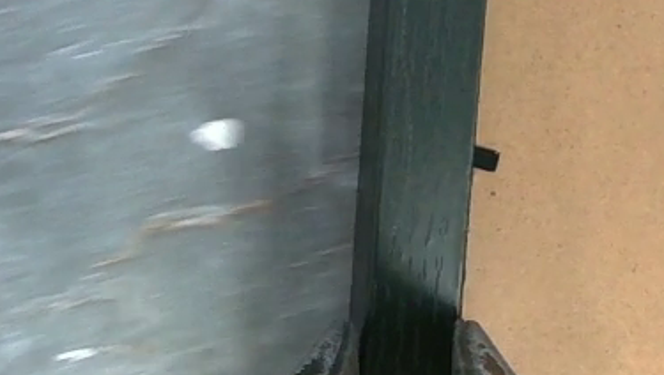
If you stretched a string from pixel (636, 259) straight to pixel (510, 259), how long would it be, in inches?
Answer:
1.1
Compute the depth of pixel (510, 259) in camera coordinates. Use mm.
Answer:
156
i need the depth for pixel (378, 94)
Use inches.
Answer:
5.8
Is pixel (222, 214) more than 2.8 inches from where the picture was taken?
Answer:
yes
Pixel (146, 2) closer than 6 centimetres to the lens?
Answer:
no
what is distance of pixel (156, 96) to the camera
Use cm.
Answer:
16.0
